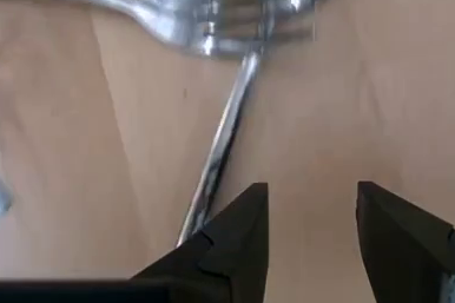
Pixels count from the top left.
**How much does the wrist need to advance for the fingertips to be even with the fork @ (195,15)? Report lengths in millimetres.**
Looks like 57 millimetres.

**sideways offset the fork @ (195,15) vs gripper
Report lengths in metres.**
From here, 0.041 metres to the left.

